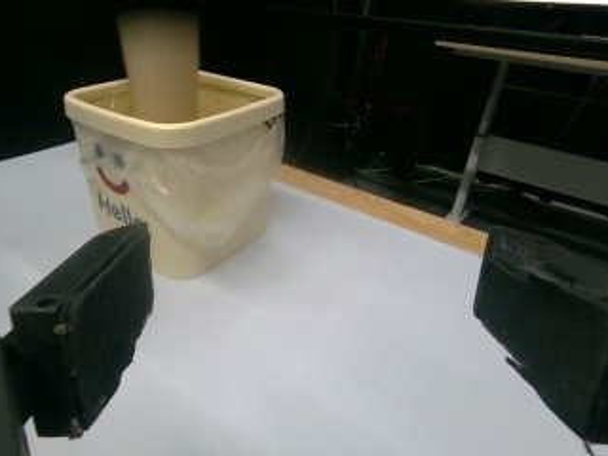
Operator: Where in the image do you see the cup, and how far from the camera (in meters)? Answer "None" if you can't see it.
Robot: (x=158, y=65), 0.37 m
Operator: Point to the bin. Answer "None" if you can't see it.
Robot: (x=185, y=181)
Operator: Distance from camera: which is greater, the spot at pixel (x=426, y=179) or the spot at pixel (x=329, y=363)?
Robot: spot at pixel (x=426, y=179)
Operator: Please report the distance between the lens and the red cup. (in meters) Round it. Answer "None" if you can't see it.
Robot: None
